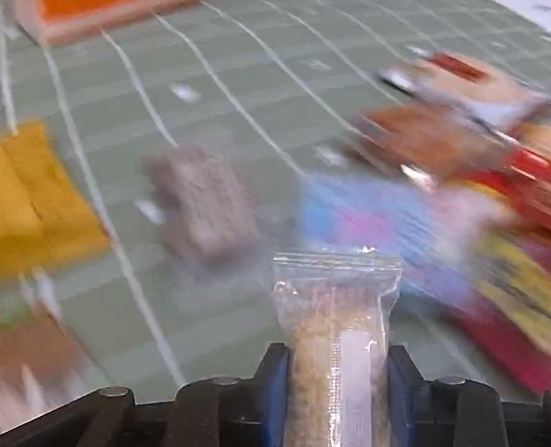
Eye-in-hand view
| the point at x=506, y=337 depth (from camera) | 18.8 cm |
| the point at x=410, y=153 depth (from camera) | 26.2 cm |
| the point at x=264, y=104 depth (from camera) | 31.7 cm |
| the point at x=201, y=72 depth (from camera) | 34.0 cm |
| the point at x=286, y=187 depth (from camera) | 26.4 cm |
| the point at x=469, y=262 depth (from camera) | 21.3 cm |
